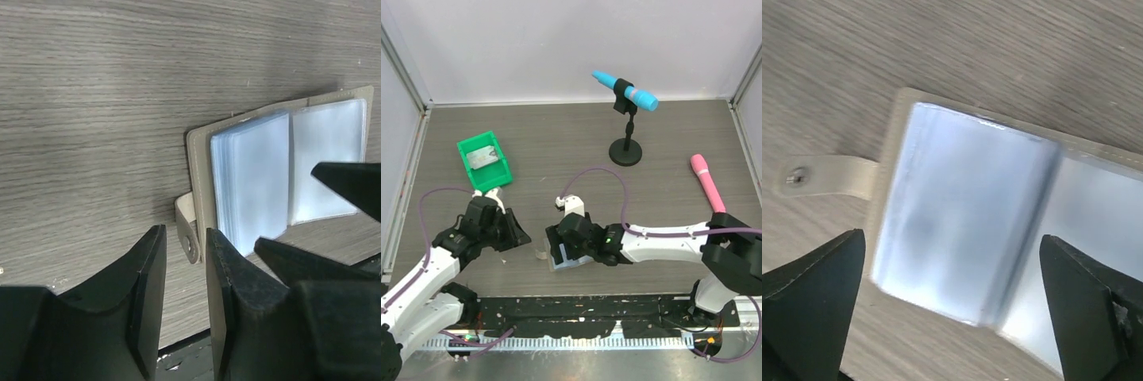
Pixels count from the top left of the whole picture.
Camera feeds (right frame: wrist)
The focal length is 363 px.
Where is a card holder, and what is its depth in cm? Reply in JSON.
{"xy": [1068, 218], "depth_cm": 16.2}
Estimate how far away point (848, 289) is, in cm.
13.5
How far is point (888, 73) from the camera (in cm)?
18.1
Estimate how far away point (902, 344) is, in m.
0.206
